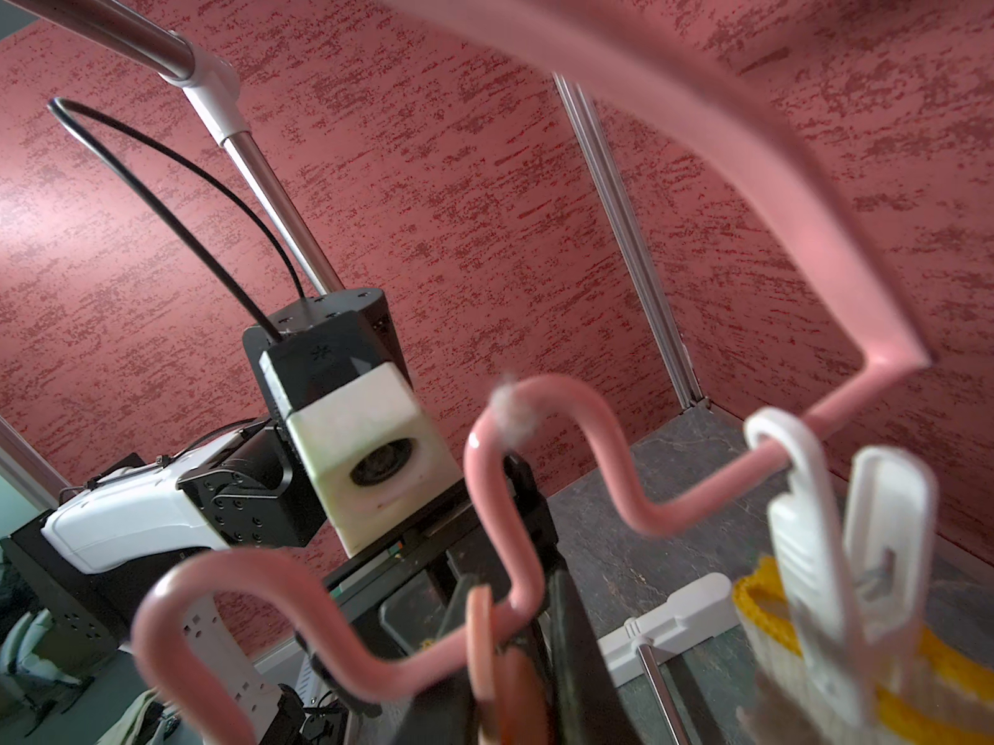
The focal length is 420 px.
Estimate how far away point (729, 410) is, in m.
0.772
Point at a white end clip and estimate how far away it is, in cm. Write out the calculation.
Position in the image: (843, 634)
Edges: (780, 575), (932, 537)
Span in the image = √((932 - 780)² + (575 - 537)²) = 157 px
Real span ≈ 2.9 cm
Distance from the camera = focal length × real span / span in the image = 420 × 2.9 / 157 = 7.8 cm
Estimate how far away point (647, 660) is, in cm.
43.9
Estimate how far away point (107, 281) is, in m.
0.626
